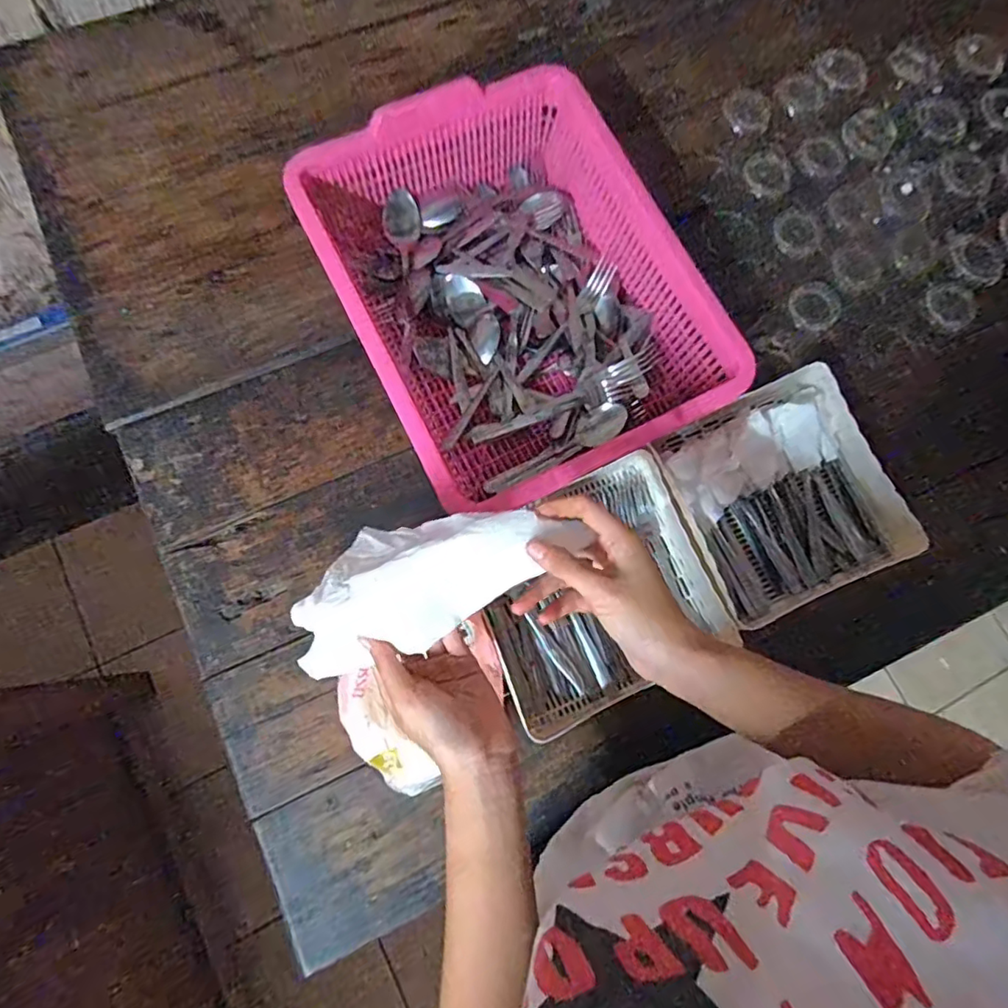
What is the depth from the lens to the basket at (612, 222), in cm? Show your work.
Edge pixels: (425, 90), (610, 462)
True size across the view ~ 42.3 cm
Size in pixels = sqrt((610 - 425)**2 + (462 - 90)**2) = 415 px
Focal length ~ 590 px
Depth = focal length * true size / size in pixels = 590 * 42.3 / 415 = 60.1 cm
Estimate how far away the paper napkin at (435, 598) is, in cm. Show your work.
Edge pixels: (291, 618), (594, 536)
True size across the view ~ 20.6 cm
Size in pixels = sqrt((594 - 291)**2 + (618 - 536)**2) = 314 px
Depth = focal length * true size / size in pixels = 590 * 20.6 / 314 = 38.7 cm
